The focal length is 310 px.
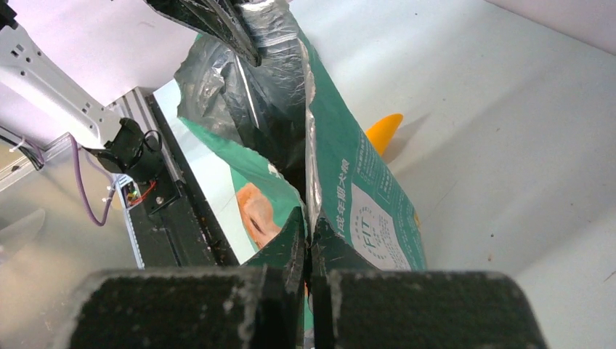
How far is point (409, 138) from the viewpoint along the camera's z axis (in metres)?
0.541

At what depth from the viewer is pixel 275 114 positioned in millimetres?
200

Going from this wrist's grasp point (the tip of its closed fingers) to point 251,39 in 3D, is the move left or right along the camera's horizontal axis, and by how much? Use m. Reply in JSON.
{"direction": "left", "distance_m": 0.034}

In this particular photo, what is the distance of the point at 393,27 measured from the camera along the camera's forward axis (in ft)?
2.249

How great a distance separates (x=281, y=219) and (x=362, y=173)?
0.062 metres

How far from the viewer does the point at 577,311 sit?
368 millimetres

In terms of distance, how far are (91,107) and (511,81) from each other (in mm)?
694

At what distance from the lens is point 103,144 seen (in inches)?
19.81

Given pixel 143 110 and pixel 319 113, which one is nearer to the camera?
pixel 319 113

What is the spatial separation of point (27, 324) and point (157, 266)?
262 mm

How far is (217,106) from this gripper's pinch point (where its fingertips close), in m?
0.091

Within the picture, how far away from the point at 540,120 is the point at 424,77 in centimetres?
20.7

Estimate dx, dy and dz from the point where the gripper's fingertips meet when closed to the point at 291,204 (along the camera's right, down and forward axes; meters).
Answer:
(-0.009, -0.003, 0.003)

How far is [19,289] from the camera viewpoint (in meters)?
0.598

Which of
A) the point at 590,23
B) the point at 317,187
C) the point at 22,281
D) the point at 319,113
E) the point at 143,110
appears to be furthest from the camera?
the point at 143,110

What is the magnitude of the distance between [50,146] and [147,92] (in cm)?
27.5

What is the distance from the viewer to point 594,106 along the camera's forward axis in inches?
18.99

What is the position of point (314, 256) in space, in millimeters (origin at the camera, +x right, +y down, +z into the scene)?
(1, 23, 88)

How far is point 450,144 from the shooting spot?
1.692 ft

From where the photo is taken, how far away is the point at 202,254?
20.92 inches

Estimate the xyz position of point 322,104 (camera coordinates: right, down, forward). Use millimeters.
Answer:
(6, -38, 165)

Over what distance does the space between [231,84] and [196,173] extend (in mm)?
477

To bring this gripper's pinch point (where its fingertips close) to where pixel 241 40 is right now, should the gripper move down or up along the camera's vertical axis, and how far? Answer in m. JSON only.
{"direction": "up", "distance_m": 0.095}

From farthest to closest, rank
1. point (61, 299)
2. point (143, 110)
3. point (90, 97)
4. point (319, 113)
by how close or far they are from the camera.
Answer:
1. point (143, 110)
2. point (61, 299)
3. point (90, 97)
4. point (319, 113)

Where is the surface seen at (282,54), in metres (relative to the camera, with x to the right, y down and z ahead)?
(-0.016, -0.072, 0.186)

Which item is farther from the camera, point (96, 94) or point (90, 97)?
point (96, 94)

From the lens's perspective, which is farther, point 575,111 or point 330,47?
point 330,47
